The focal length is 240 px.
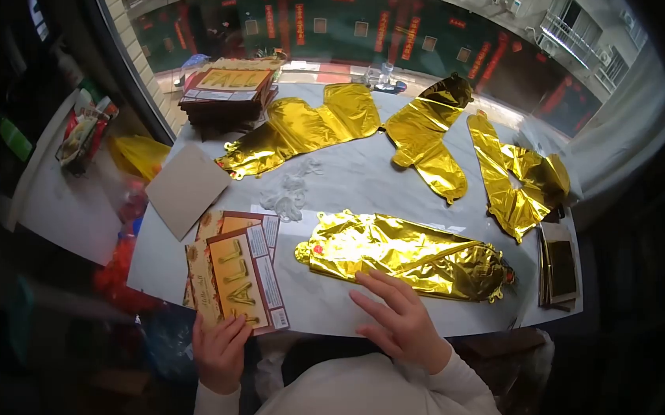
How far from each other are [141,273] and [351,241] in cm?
42.5

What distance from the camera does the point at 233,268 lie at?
0.393 m

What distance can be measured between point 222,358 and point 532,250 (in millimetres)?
682

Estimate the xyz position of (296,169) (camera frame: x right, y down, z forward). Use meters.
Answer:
(-0.070, -0.075, 0.473)

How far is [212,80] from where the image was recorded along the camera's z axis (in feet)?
1.509

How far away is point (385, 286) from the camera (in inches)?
11.40

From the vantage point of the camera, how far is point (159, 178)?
1.481 ft

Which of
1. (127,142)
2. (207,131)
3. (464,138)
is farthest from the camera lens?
(127,142)

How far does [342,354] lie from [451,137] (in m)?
0.573

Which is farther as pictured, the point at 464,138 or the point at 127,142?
the point at 127,142

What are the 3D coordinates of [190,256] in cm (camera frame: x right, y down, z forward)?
(-26.6, 9.0, 39.1)

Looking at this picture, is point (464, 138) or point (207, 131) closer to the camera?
point (207, 131)

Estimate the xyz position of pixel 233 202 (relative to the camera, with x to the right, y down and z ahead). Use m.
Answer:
(-0.191, -0.011, 0.441)

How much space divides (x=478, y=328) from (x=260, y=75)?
684 millimetres

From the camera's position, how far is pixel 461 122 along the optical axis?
1.912ft

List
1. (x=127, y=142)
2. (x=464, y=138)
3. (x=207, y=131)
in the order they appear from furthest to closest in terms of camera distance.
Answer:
(x=127, y=142), (x=464, y=138), (x=207, y=131)

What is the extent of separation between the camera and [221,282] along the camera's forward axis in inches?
14.94

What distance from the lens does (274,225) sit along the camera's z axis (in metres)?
0.429

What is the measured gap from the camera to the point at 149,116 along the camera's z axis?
0.702 meters

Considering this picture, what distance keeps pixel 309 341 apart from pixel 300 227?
0.278 m

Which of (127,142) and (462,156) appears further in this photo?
(127,142)

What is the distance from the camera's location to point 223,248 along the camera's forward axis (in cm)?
40.3

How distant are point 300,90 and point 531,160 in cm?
65.8
